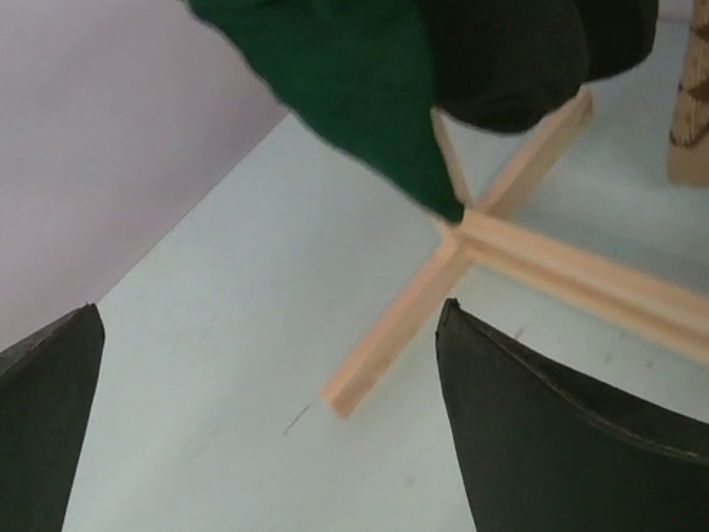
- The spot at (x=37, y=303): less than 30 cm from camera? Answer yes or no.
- no
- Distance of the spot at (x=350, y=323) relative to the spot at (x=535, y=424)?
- roughly 31.8 cm
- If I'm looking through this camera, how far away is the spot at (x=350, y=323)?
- roughly 41.6 cm
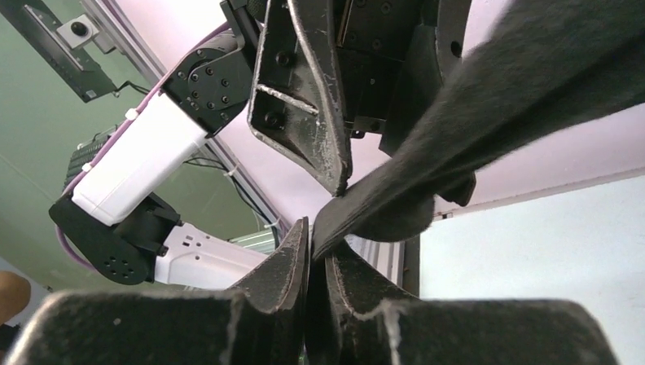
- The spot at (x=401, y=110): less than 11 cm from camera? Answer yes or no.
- no
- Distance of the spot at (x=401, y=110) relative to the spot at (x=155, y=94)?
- roughly 21.4 cm
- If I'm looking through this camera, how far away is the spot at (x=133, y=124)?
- roughly 31.1 cm
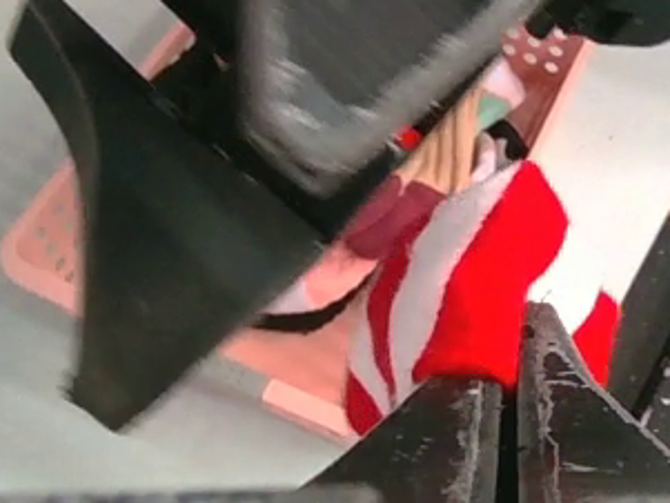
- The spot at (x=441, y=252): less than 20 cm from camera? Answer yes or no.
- yes
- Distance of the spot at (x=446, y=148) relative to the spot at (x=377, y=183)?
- roughly 27.9 cm
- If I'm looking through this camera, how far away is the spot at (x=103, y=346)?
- roughly 20.8 cm
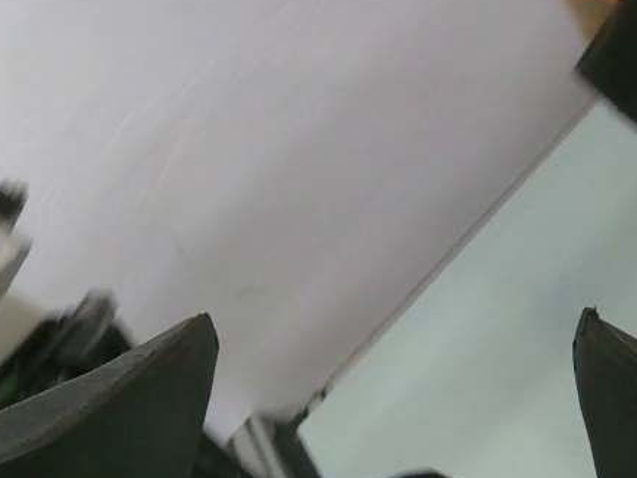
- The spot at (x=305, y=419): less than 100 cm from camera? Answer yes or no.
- yes
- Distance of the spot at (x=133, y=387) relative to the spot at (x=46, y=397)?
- roughly 1.2 cm
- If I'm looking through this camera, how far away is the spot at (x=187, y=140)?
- roughly 61.9 cm
